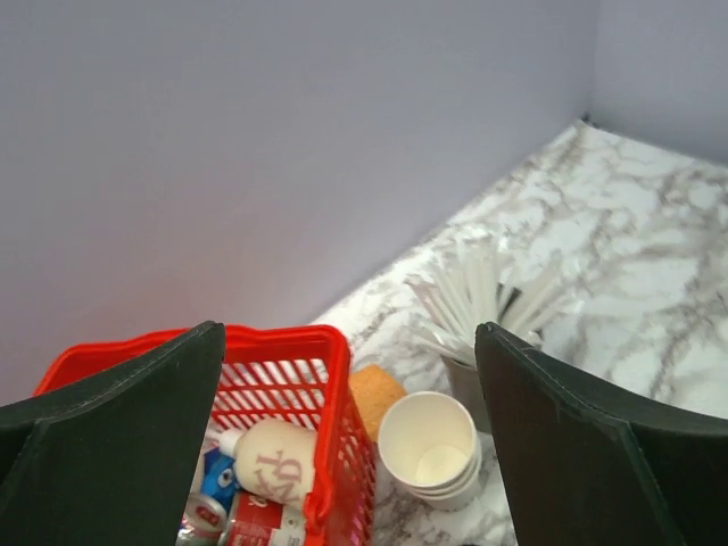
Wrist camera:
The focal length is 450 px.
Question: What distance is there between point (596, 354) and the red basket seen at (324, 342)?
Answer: Point (596, 354) and the red basket seen at (324, 342) sit about 36.7 centimeters from each other.

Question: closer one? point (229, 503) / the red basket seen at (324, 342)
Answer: Looking at point (229, 503) and the red basket seen at (324, 342), what sits nearer the lens is the red basket seen at (324, 342).

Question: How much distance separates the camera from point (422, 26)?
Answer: The z-distance from the camera to point (422, 26) is 56.6 centimeters.

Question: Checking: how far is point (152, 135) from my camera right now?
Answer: Relative to the camera, point (152, 135) sits at a depth of 44.9 centimeters.

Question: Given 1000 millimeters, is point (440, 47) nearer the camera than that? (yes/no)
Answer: yes

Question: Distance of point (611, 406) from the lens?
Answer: In this image, the depth of point (611, 406) is roughly 8.0 centimeters.

